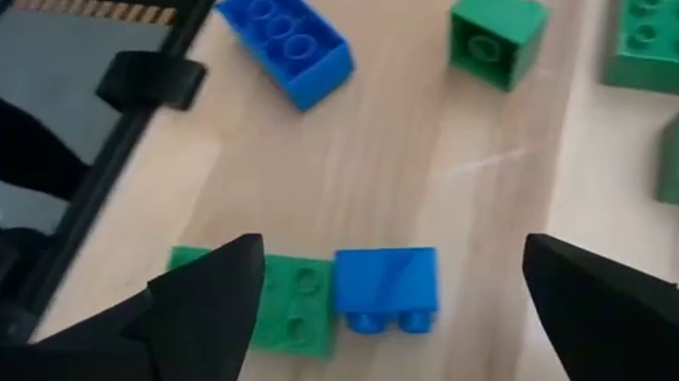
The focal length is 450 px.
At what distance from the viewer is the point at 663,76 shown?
0.159 metres

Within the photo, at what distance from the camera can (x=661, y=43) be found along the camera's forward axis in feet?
0.507

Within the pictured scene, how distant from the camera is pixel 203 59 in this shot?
22.3cm

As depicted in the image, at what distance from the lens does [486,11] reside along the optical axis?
0.531 feet

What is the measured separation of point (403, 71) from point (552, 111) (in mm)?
64

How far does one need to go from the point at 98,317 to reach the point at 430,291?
0.296 ft

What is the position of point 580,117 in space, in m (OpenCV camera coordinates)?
(0.096, -0.029, 0.170)

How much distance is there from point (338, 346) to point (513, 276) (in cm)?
6.6

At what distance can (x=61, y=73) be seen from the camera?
1390 millimetres

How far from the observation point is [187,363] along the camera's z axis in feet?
0.223

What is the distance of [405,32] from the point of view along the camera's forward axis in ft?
0.665

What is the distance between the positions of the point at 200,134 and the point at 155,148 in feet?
0.075

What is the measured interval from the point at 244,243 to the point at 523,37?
12.5 cm

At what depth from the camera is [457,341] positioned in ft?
0.492

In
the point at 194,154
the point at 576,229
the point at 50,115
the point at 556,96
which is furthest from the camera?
the point at 50,115

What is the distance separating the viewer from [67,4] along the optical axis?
1.516 metres

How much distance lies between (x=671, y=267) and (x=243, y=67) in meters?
0.194

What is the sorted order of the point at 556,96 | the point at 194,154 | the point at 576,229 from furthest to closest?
the point at 194,154, the point at 556,96, the point at 576,229

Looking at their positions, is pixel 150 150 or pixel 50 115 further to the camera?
pixel 50 115

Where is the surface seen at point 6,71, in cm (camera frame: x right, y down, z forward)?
(-107.7, -38.5, 145.2)

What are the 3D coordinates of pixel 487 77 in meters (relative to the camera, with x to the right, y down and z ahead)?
(0.063, -0.048, 0.183)

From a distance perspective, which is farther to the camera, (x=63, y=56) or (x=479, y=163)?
(x=63, y=56)

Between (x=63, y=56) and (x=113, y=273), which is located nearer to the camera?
(x=113, y=273)
